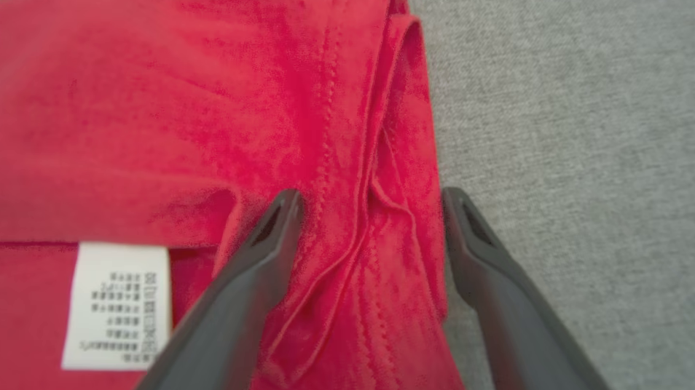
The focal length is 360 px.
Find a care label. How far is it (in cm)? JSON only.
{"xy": [119, 306], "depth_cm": 8.8}
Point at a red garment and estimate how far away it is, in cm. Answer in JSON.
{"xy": [112, 111], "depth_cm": 10.0}
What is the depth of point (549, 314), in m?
0.066
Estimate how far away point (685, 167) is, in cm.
9.6
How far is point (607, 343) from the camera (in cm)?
8.7
